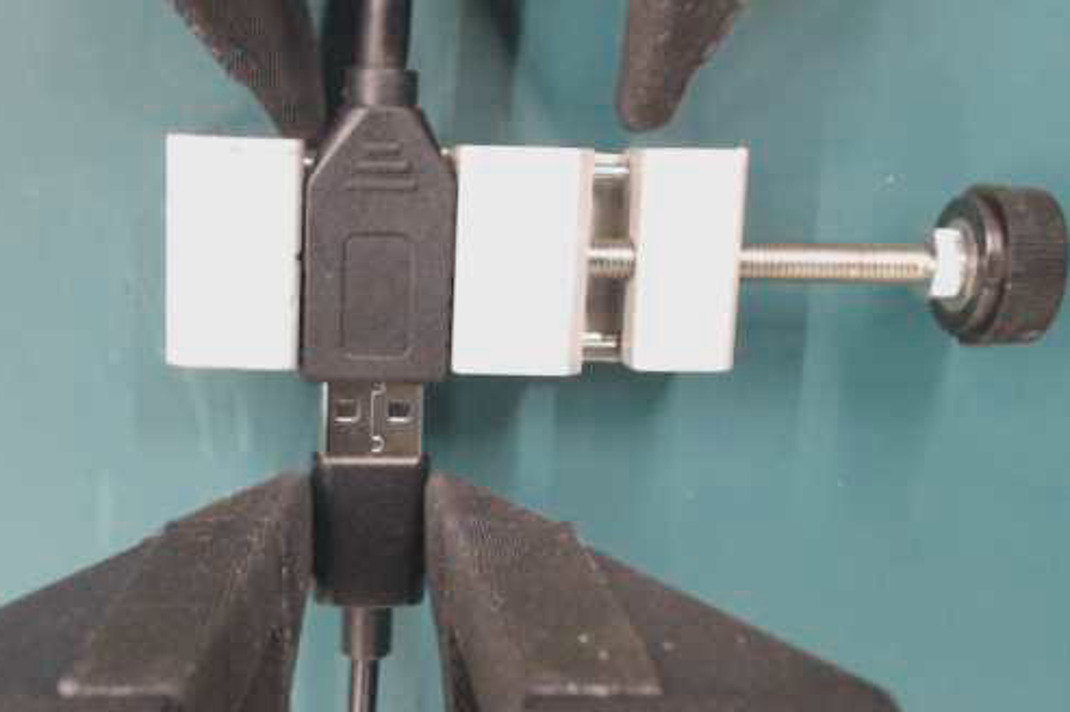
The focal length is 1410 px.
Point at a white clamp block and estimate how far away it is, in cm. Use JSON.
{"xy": [235, 192], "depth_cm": 16.8}
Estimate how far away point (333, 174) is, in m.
0.17
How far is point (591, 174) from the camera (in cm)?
16.8
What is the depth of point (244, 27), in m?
0.14
